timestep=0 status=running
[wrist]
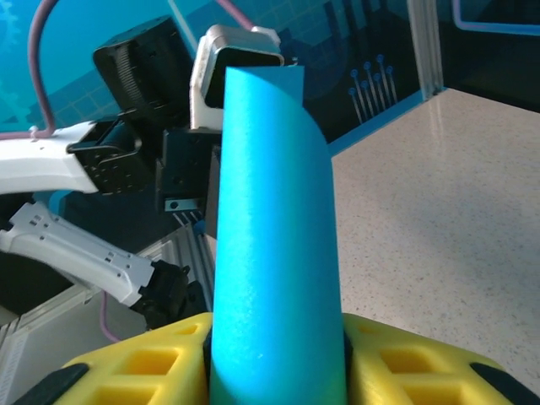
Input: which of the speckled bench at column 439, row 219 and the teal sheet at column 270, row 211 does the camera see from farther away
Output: The speckled bench
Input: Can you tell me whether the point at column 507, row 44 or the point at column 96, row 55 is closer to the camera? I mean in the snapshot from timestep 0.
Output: The point at column 96, row 55
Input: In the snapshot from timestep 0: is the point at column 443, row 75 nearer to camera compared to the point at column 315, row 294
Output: Nope
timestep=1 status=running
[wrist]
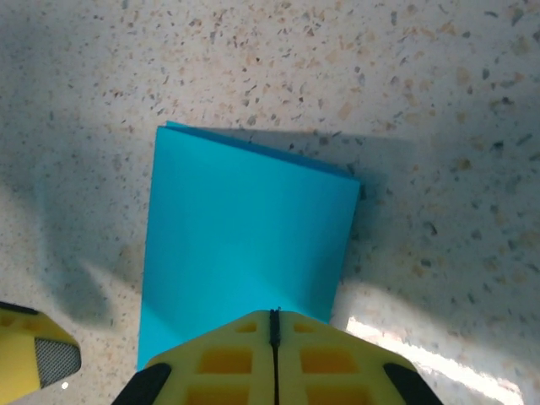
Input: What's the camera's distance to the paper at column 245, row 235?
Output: About 117 millimetres
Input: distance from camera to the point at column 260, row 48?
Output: About 114 millimetres
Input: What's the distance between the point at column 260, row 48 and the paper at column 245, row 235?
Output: About 66 millimetres
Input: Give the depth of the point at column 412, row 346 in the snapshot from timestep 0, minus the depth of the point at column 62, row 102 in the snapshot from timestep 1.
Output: -113 millimetres
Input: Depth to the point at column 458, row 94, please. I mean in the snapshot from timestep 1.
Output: About 86 millimetres
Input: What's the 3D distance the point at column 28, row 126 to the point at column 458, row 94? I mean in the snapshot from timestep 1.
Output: About 237 millimetres
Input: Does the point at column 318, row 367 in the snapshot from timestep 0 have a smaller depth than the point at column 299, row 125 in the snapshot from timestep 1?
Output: Yep
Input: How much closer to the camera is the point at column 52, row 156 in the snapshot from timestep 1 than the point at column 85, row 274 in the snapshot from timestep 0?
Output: 261 millimetres
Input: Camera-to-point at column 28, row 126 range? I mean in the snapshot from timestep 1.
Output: About 207 millimetres
